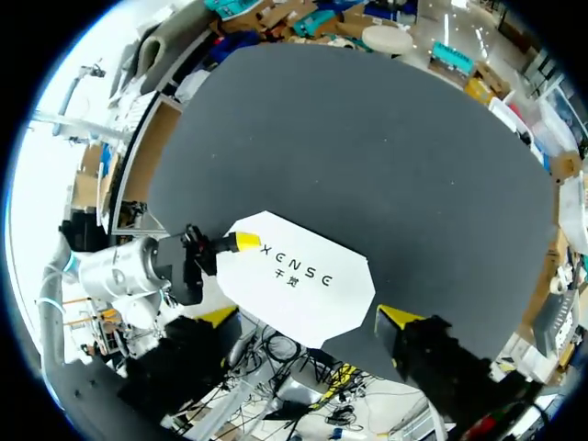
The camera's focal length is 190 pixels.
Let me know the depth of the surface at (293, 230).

34.5 cm

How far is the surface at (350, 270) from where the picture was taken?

30.7 cm

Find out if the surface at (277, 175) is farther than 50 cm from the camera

No

